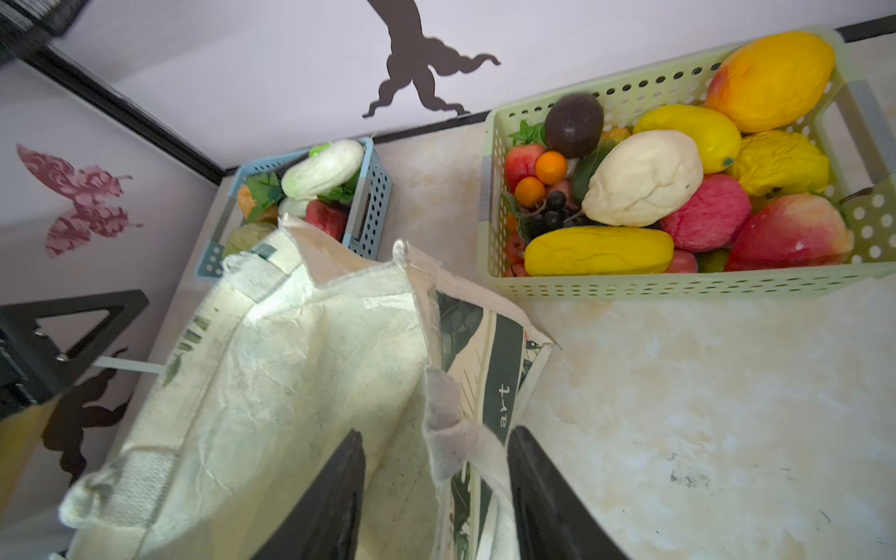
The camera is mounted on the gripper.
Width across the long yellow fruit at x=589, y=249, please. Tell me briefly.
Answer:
Something like 4.1 cm.
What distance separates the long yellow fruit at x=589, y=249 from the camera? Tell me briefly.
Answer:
Estimated at 26.8 cm.
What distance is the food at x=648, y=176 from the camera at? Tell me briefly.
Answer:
Around 24.2 cm.
